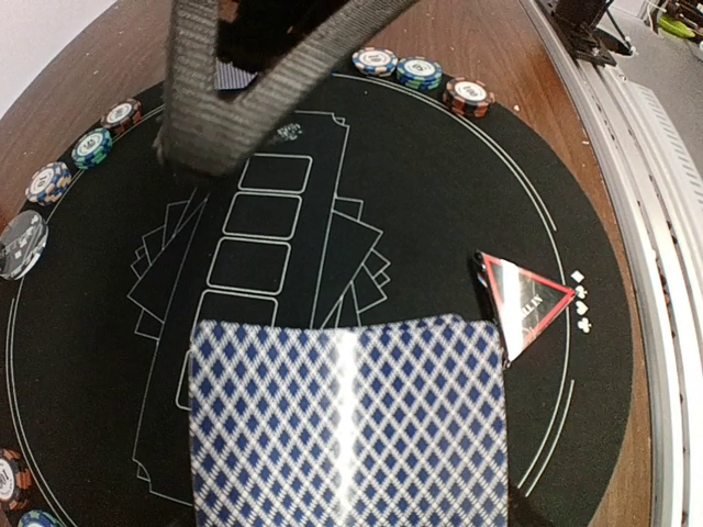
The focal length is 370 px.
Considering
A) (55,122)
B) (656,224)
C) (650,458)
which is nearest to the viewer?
(650,458)

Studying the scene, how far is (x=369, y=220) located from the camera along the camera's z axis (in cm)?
22.2

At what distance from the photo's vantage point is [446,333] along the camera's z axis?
0.068m

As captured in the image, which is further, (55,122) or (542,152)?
(55,122)

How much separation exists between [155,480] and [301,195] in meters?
0.189

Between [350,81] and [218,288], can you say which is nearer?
[218,288]

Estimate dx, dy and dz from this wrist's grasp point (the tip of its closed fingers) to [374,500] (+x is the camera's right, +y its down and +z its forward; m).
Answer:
(0.001, -0.013, -0.035)

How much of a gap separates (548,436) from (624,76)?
43.3cm

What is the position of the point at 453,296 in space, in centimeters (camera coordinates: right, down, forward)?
(5.1, 1.2, 20.0)

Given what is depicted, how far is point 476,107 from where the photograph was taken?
260mm

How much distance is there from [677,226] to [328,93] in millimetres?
316

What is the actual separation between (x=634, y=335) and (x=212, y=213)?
286mm

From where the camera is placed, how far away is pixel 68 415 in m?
0.161

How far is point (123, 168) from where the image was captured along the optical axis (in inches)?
9.63

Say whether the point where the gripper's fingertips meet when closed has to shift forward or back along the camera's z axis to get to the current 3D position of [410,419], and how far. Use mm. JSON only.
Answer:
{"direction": "back", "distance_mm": 30}

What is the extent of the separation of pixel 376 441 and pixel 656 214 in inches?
12.17

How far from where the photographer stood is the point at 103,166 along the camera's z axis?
247mm

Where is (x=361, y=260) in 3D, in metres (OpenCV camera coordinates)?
(0.000, -0.008, 0.210)

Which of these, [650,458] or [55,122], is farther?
[55,122]

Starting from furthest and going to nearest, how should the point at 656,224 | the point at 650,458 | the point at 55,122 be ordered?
the point at 55,122 → the point at 656,224 → the point at 650,458

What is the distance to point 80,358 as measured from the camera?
17.8cm

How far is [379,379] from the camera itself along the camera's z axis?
6.5cm

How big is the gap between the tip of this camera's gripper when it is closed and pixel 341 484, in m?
0.039

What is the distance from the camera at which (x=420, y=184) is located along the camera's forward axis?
23.5 cm

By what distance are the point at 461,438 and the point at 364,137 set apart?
23.4 cm

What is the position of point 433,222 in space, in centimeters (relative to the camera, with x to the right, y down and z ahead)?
(4.4, -3.2, 22.2)

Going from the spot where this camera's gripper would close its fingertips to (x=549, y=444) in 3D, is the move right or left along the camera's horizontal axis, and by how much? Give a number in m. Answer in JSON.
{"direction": "right", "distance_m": 0.098}
